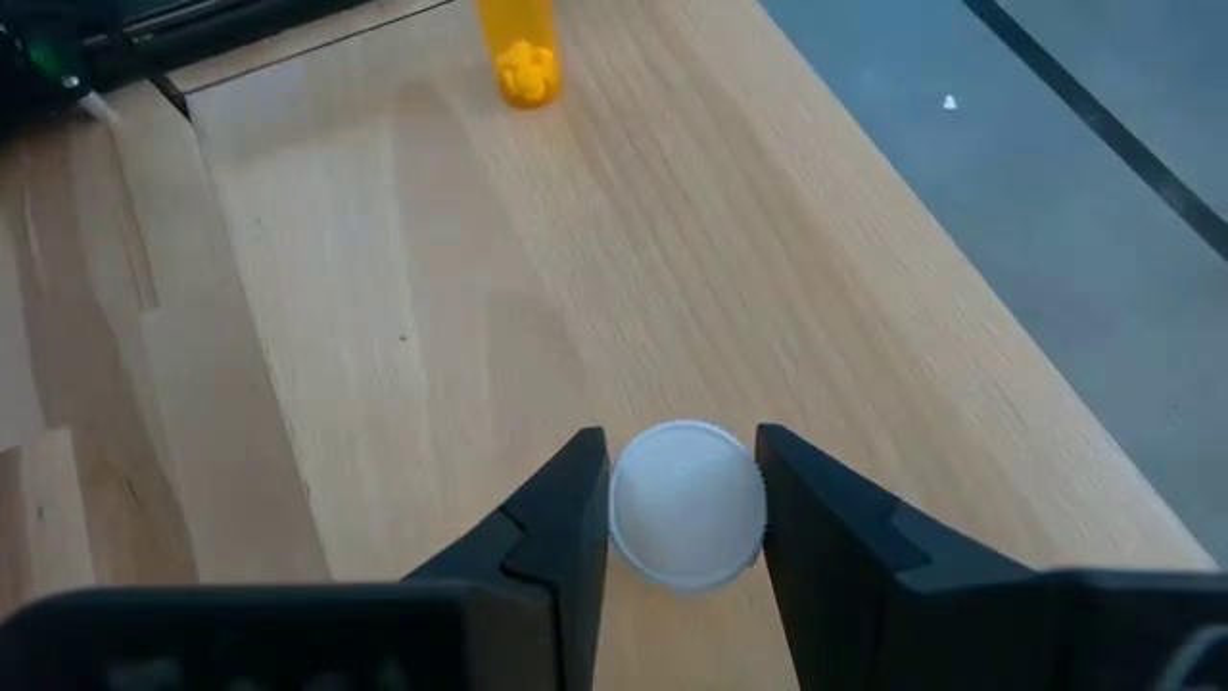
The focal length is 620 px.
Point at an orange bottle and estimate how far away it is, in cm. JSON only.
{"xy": [534, 54], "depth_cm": 19.2}
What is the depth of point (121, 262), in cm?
35.0
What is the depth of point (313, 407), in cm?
16.6
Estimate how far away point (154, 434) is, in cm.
31.4
